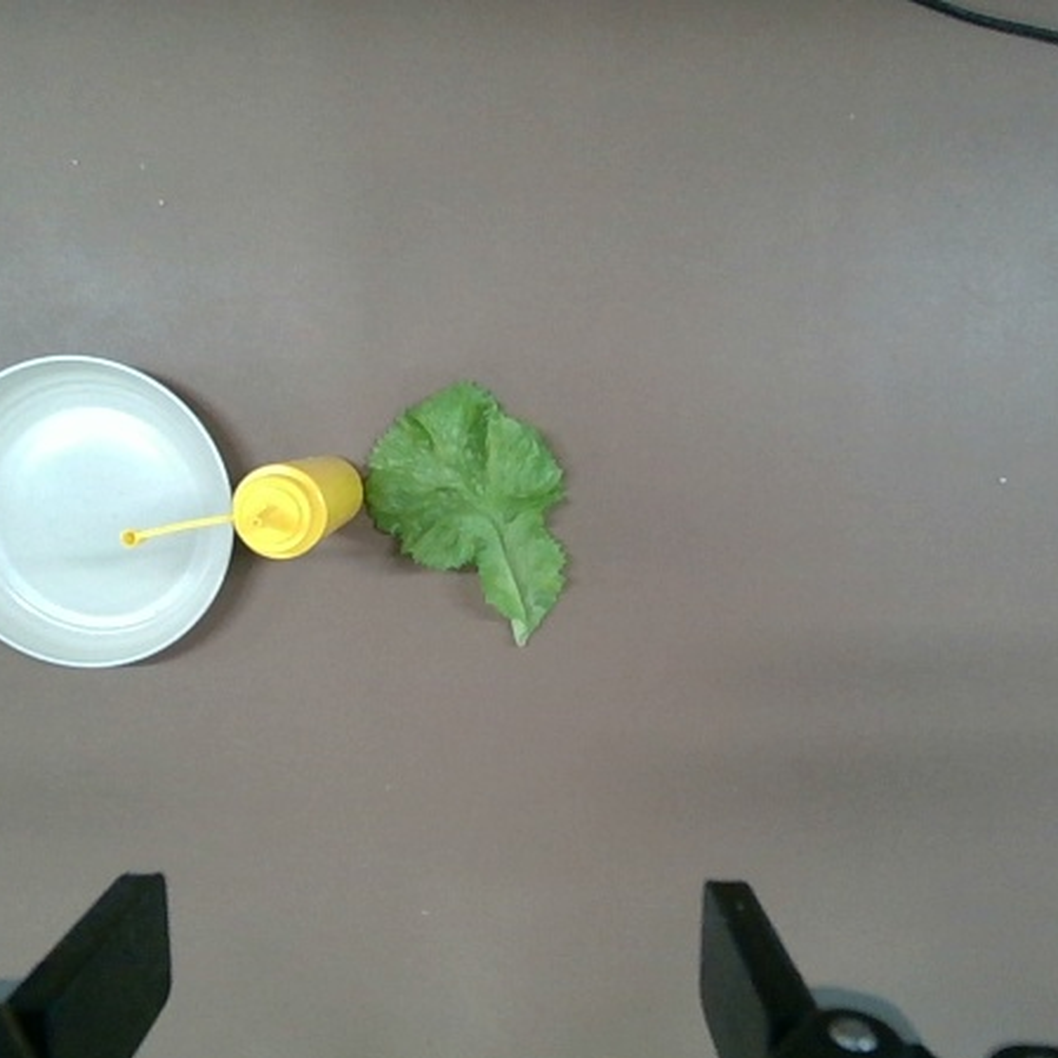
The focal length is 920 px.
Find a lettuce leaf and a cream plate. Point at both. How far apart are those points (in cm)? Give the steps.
Lettuce leaf: at (463, 481), depth ≈ 58.3 cm
Cream plate: at (64, 453), depth ≈ 58.9 cm
Difference across the image ≈ 26.0 cm
Depth difference = 58.9 − 58.3 = 0.6 cm
Distance = √(difference across the image² + depth difference²) = √(26.0² + 0.6²) = 26.0 cm
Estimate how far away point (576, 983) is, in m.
0.648
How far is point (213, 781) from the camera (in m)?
0.628
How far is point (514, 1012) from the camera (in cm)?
65.2
